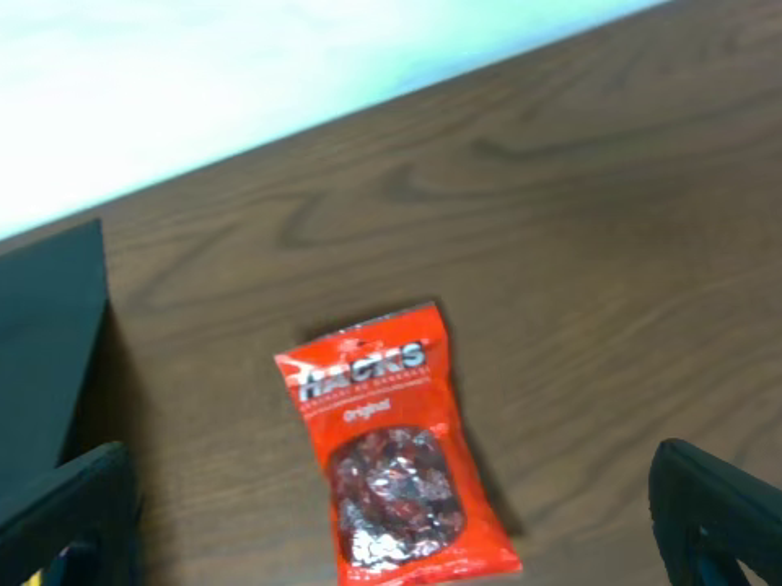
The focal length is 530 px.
depth to the red snack packet (inches):
12.0
gripper-frame vertical shift to the red snack packet (inches):
down by 7.3
